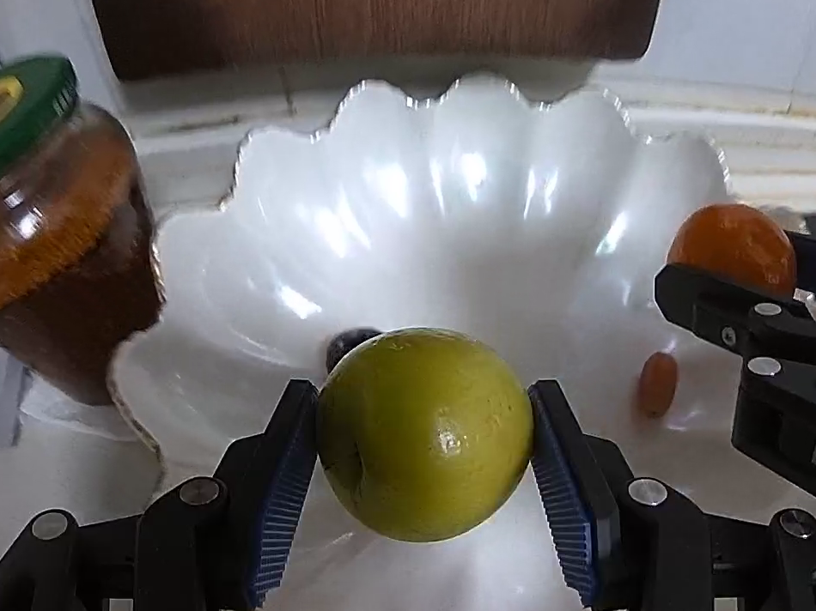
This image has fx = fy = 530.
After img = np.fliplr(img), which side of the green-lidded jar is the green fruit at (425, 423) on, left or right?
left
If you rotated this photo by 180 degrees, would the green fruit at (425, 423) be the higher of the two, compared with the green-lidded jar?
yes
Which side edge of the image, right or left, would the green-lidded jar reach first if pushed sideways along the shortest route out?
left
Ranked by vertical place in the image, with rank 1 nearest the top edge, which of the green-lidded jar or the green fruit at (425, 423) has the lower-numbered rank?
the green-lidded jar
